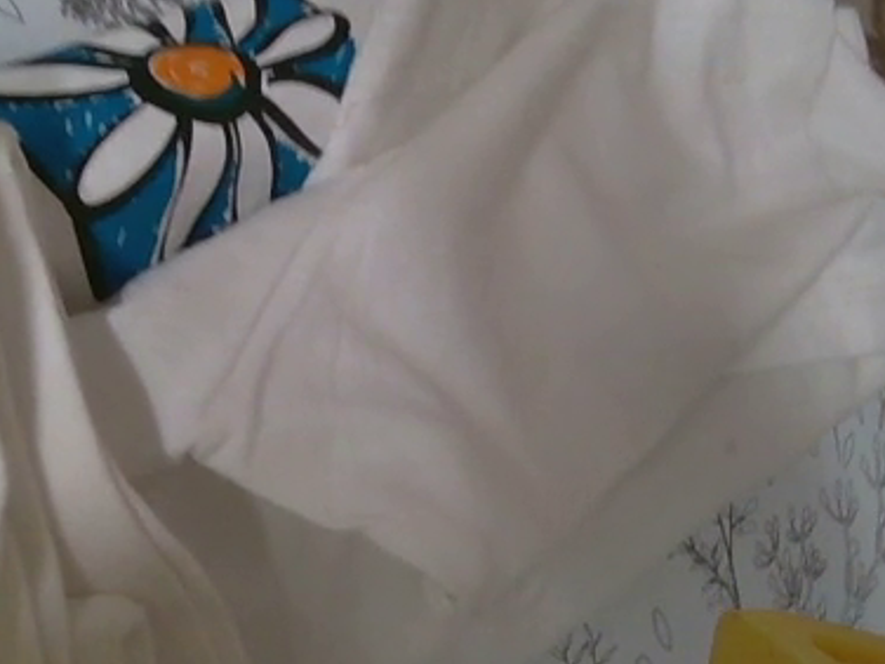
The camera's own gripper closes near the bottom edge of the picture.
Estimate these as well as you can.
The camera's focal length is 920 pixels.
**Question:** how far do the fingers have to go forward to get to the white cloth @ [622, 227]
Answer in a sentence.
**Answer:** Only counting the approach direction, the white cloth @ [622, 227] is forward of the fingertip plane by 5.1 in.

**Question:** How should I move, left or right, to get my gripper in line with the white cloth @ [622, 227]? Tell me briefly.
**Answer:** The white cloth @ [622, 227] lies to the gripper's right.

